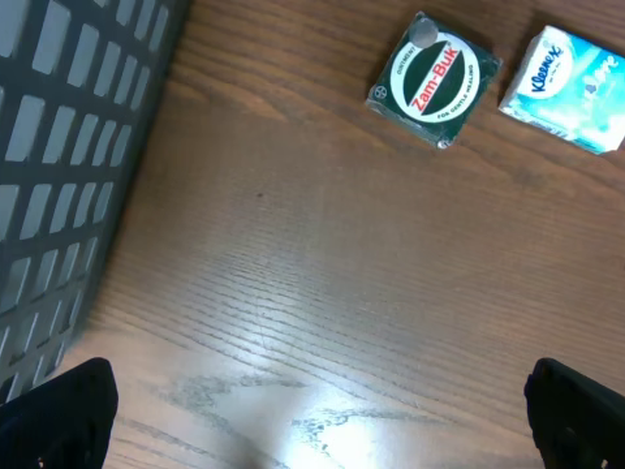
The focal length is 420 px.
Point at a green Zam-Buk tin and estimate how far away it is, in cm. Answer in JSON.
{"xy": [439, 72], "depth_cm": 26.3}
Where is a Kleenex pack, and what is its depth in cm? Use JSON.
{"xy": [578, 90], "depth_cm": 25.8}
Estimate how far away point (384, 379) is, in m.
0.312
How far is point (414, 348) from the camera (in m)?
0.309
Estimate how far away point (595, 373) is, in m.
0.303
